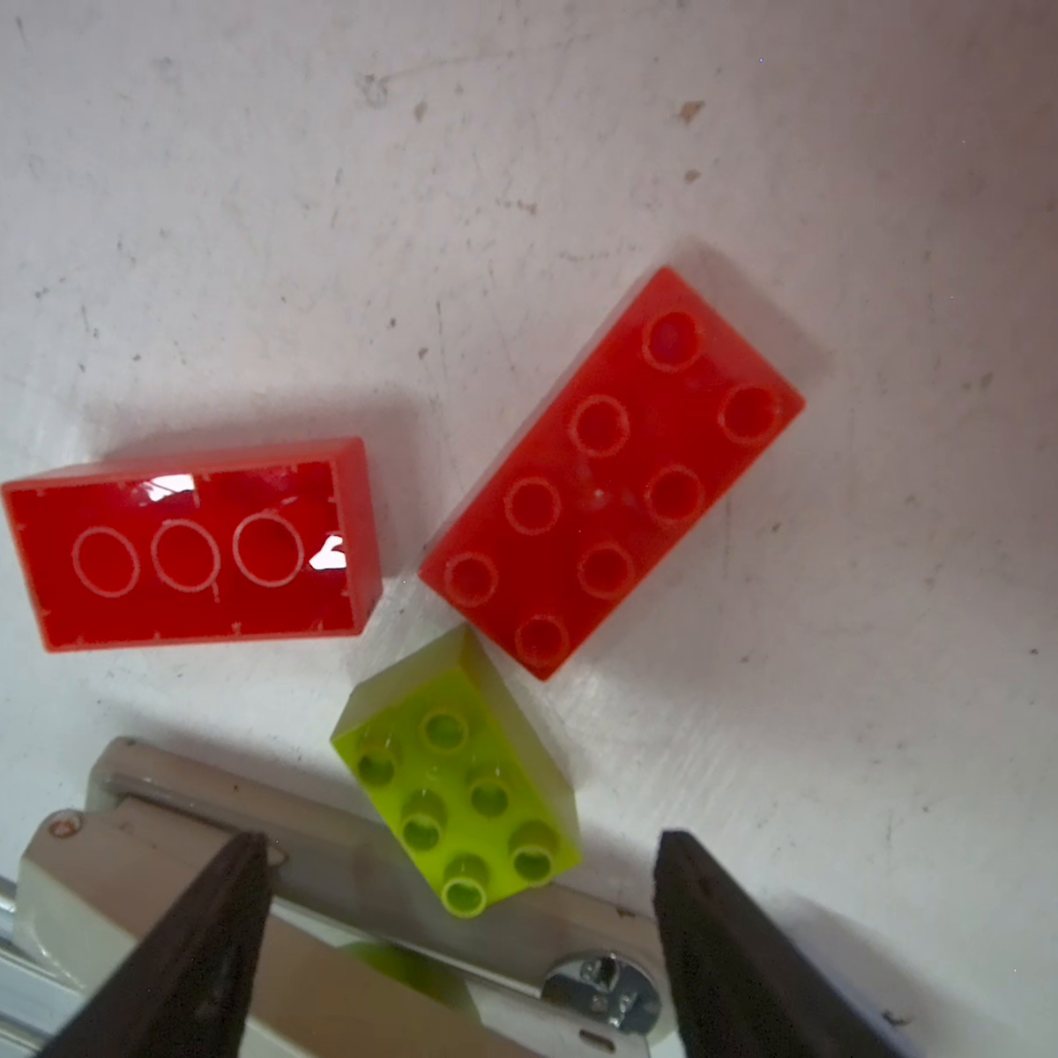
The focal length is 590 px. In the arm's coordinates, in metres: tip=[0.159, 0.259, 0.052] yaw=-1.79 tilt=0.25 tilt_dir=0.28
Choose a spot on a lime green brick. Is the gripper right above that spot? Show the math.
Lime green brick: pixel (458, 778)
Going straight down, the gripper lands at: (464, 772)
Gap right in the picture ≈ -0.002 m
Gap up in the picture ≈ -0.001 m
Picture right, in the arm's axes = (cos(yaw), sin(yaw)) = (cos(-1.79), sin(-1.79)) = (-0.217, -0.976)
Picture up, in the arm's axes = (-sin(yaw), cos(yaw)) = (0.976, -0.217)
Move = gap right × picture right + gap up × picture up = -0.002 × (-0.217, -0.976) + (-0.001) × (0.976, -0.217) = (-0.001, 0.002) m
Goal = tip + move = (0.159, 0.259) + (-0.001, 0.002) = (0.158, 0.261) m
Length of the move = √((-0.001)² + 0.002²) = 0.002 m
Lined up (within 0.02 m)? 0.002 < 0.02, so yes
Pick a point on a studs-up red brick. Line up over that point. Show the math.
Studs-up red brick: pixel (612, 478)
Going straight down, the gripper lands at: (464, 772)
Gap right in the picture ≈ 0.025 m
Gap up in the picture ≈ 0.055 m
Picture right, in the arm's axes = (cos(yaw), sin(yaw)) = (cos(-1.79), sin(-1.79)) = (-0.217, -0.976)
Picture up, in the arm's axes = (-sin(yaw), cos(yaw)) = (0.976, -0.217)
Move = gap right × picture right + gap up × picture up = 0.025 × (-0.217, -0.976) + 0.055 × (0.976, -0.217) = (0.048, -0.036) m
Goal = tip + move = (0.159, 0.259) + (0.048, -0.036) = (0.207, 0.223) m
Length of the move = √(0.048² + (-0.036)²) = 0.060 m
Lined up to begin with (within 0.02 m)? 0.060 ≥ 0.02, so no
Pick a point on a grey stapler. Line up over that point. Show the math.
Grey stapler: pixel (118, 879)
Going straight down, the gripper lands at: (464, 772)
Gap right in the picture ≈ -0.070 m
Gap up in the picture ≈ -0.023 m
Picture right, in the arm's axes = (cos(yaw), sin(yaw)) = (cos(-1.79), sin(-1.79)) = (-0.217, -0.976)
Picture up, in the arm's axes = (-sin(yaw), cos(yaw)) = (0.976, -0.217)
Move = gap right × picture right + gap up × picture up = -0.070 × (-0.217, -0.976) + (-0.023) × (0.976, -0.217) = (-0.007, 0.073) m
Goal = tip + move = (0.159, 0.259) + (-0.007, 0.073) = (0.152, 0.332) m
Length of the move = √((-0.007)² + 0.073²) = 0.073 m
Lined up to begin with (within 0.02 m)? 0.073 ≥ 0.02, so no
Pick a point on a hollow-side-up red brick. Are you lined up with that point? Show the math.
Hollow-side-up red brick: pixel (189, 548)
Going straight down, the gripper lands at: (464, 772)
Gap right in the picture ≈ -0.050 m
Gap up in the picture ≈ 0.042 m
Picture right, in the arm's axes = (cos(yaw), sin(yaw)) = (cos(-1.79), sin(-1.79)) = (-0.217, -0.976)
Picture up, in the arm's axes = (-sin(yaw), cos(yaw)) = (0.976, -0.217)
Move = gap right × picture right + gap up × picture up = -0.050 × (-0.217, -0.976) + 0.042 × (0.976, -0.217) = (0.052, 0.040) m
Goal = tip + move = (0.159, 0.259) + (0.052, 0.040) = (0.211, 0.299) m
Length of the move = √(0.052² + 0.040²) = 0.066 m
Lined up (within 0.02 m)? 0.066 ≥ 0.02, so no
